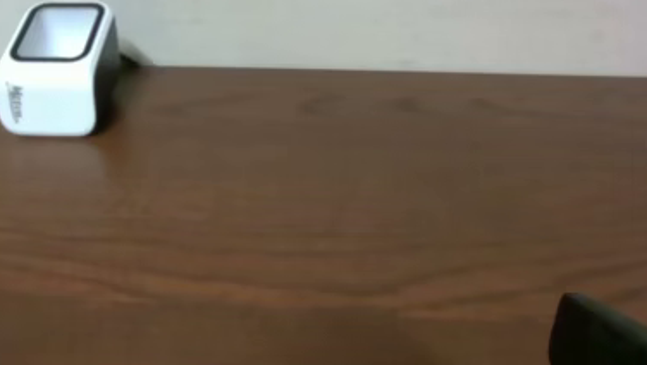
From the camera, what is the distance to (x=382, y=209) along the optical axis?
40.5 centimetres

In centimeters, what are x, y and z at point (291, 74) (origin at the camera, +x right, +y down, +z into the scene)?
(-3.5, -11.3, 58.5)

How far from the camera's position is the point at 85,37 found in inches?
18.36

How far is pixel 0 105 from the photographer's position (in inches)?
17.24

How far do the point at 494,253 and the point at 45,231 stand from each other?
29.7 centimetres

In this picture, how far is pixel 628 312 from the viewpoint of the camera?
1.114 ft

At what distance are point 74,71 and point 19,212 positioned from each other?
0.126 m

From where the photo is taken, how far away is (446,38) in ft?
1.899

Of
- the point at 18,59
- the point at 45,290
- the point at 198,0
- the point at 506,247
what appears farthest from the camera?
the point at 198,0

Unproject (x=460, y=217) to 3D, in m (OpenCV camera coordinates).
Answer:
(0.093, 0.024, 0.402)

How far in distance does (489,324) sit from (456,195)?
12.1 centimetres

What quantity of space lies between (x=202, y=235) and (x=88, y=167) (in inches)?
5.03

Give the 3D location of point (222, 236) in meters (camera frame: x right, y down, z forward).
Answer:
(-0.068, 0.036, 0.371)

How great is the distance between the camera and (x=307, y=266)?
0.353 m

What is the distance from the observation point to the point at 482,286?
0.348m

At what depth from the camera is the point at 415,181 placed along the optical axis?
17.15 inches

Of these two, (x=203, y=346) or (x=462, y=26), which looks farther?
(x=462, y=26)

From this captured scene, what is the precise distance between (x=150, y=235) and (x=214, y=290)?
0.068 m

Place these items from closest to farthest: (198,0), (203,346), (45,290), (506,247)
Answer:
(203,346) < (45,290) < (506,247) < (198,0)

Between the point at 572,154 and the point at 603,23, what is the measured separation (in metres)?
0.178

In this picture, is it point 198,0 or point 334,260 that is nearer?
point 334,260

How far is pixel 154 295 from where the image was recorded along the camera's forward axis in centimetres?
32.3

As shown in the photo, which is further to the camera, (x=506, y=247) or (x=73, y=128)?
(x=73, y=128)
